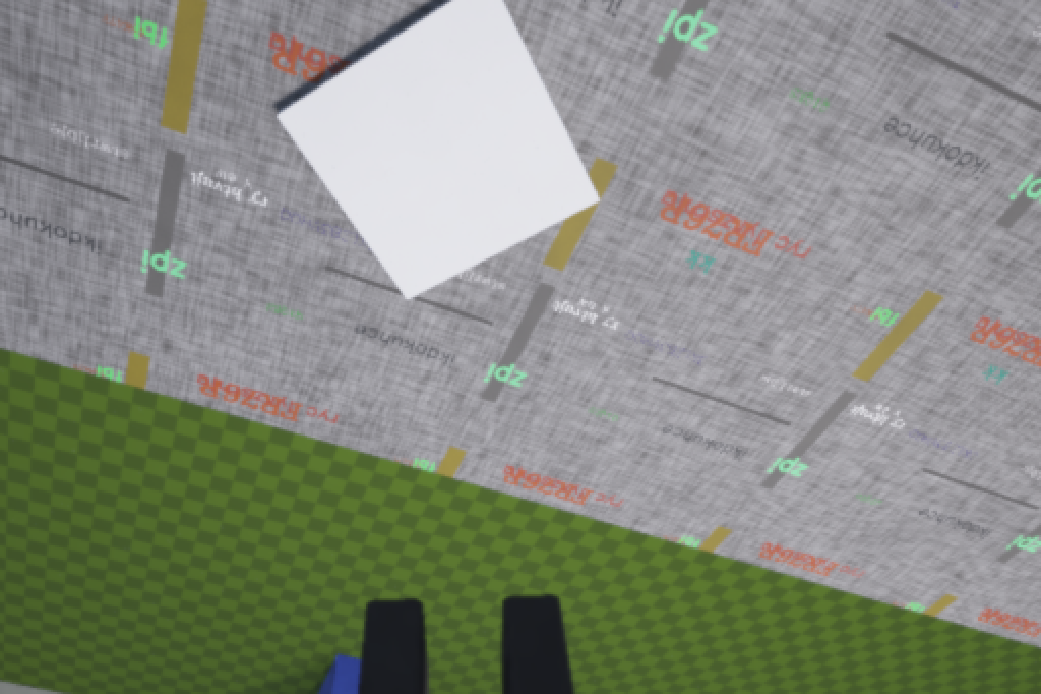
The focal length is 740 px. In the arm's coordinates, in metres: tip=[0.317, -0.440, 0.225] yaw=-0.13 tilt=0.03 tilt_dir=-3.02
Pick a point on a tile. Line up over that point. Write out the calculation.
Tile: at (444, 143)
Going straight down, the gripper lands at: (464, 162)
Error right in the picture ≈ -0.008 m
Error up in the picture ≈ 0.007 m
Picture right, in the arm's axes = (cos(yaw), sin(yaw)) = (cos(-0.13), sin(-0.13)) = (0.992, -0.130)
Picture up, in the arm's axes = (-sin(yaw), cos(yaw)) = (0.130, 0.992)
Move = error right * picture right + error up * picture up = -0.008 * (0.992, -0.130) + 0.007 * (0.130, 0.992) = (-0.007, 0.008) m
Goal = tip + move = (0.317, -0.440) + (-0.007, 0.008) = (0.310, -0.432) m
Distance to move = sqrt((-0.007)^2 + 0.008^2) = 0.011 m
Lined up before moving (within 0.02 m)? 0.011 < 0.02, so yes
